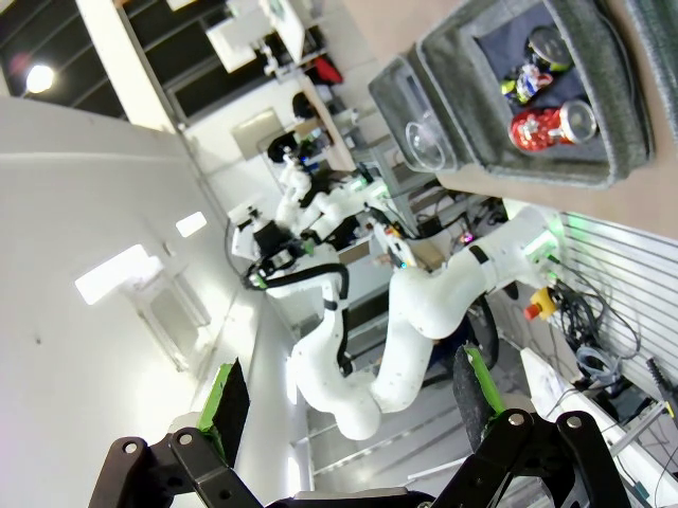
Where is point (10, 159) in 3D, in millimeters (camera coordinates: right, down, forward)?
(-2109, -670, 1780)

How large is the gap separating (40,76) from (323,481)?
5.794m

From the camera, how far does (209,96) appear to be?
17.645ft

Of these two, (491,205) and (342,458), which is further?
(342,458)

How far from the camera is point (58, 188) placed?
2.231 metres

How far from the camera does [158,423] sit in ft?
6.712

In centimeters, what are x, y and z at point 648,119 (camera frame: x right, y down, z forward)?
(29.4, -13.6, 26.0)

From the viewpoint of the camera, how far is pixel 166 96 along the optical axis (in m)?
5.318

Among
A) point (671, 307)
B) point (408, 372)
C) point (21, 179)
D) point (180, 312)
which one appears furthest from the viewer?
point (180, 312)

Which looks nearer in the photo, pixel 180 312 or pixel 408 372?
pixel 408 372

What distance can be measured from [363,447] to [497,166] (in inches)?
142.43

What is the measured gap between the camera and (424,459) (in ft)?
10.567

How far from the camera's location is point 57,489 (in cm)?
113.9

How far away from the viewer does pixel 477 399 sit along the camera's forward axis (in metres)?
0.111

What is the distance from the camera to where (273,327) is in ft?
16.566

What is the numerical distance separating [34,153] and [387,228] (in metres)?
2.558

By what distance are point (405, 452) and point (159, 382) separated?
234.6 cm

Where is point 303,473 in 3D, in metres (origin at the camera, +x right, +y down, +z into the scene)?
(-0.317, 1.982, 3.268)

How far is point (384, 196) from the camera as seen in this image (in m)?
2.245

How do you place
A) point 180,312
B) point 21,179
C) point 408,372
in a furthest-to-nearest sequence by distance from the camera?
1. point 180,312
2. point 21,179
3. point 408,372

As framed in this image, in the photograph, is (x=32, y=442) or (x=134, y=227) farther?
(x=134, y=227)

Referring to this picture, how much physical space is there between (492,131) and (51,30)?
7.119m

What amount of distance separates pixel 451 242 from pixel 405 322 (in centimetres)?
199.5
